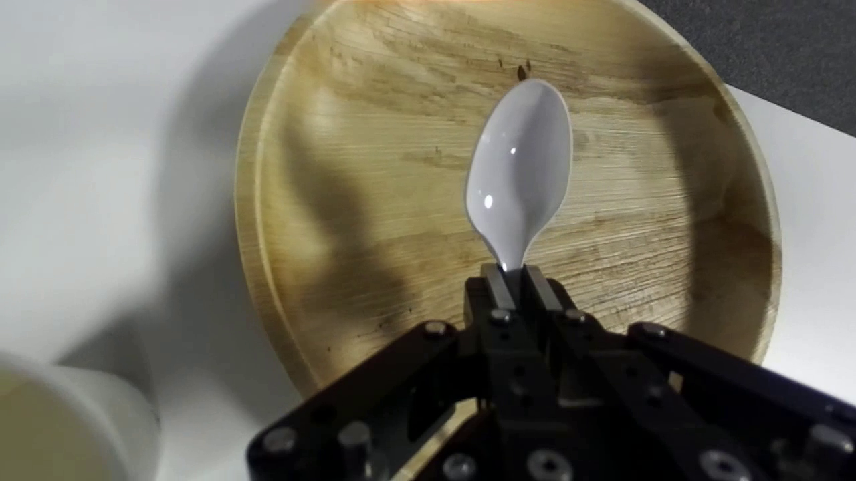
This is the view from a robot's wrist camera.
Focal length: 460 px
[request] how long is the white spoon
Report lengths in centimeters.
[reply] 6.3 centimeters
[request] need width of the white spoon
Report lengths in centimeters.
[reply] 3.8 centimeters
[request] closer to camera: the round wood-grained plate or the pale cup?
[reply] the pale cup
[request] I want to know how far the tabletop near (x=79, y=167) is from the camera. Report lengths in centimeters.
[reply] 16.3 centimeters
